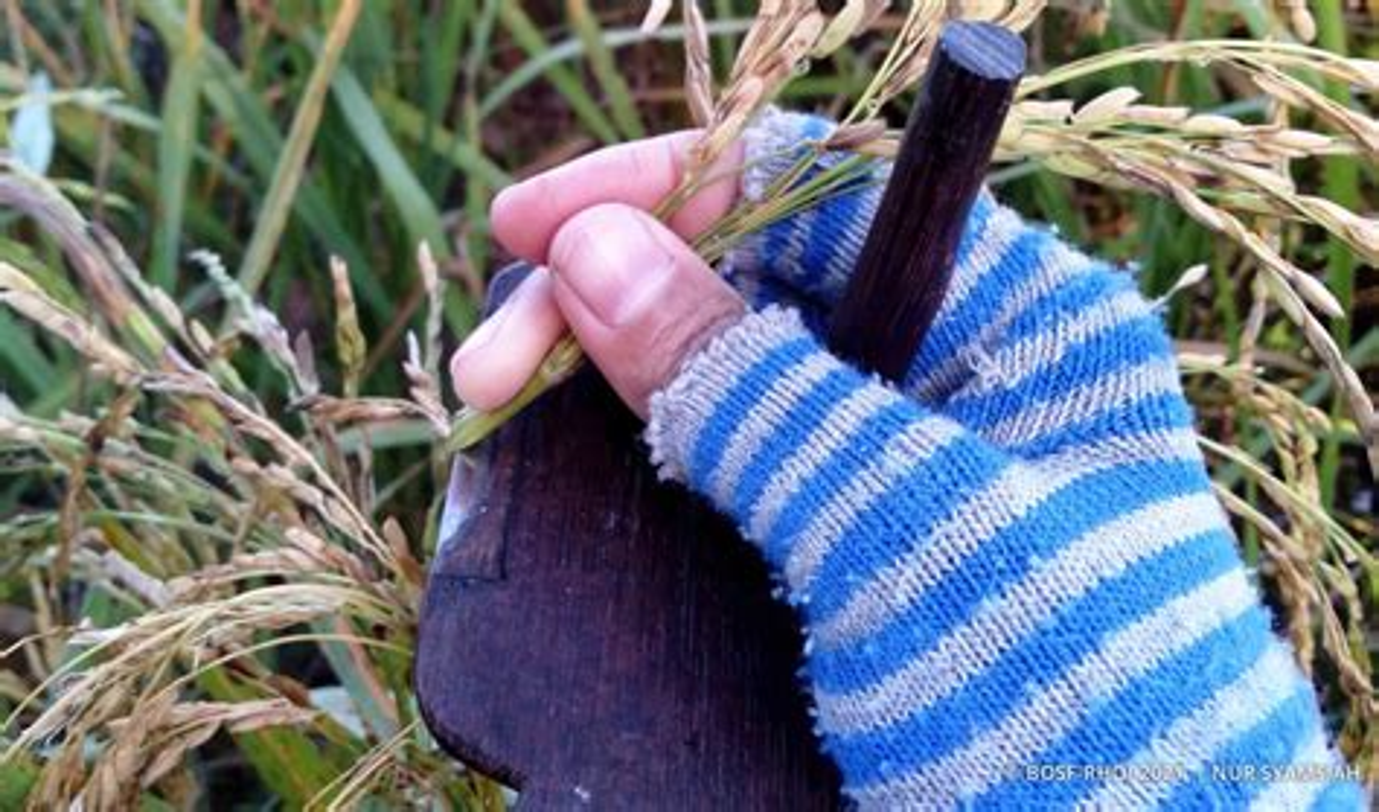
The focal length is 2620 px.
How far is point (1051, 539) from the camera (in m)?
0.379
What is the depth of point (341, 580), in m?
0.429
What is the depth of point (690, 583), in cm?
40.0
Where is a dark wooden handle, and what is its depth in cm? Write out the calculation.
Position in the image: (929, 199)
Edge pixels: (865, 368), (990, 24)
Apparent span = √((990 - 865)² + (368 - 24)²) = 366 px
Physical span ≈ 5.0 cm
Depth = focal length × physical span / apparent span = 2620 × 5.0 / 366 = 35.8 cm
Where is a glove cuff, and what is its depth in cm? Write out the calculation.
Position in the image: (714, 388)
Edge pixels: (653, 461), (784, 309)
Apparent span = √((784 - 653)² + (461 - 309)²) = 201 px
Physical span ≈ 3.0 cm
Depth = focal length × physical span / apparent span = 2620 × 3.0 / 201 = 39.1 cm
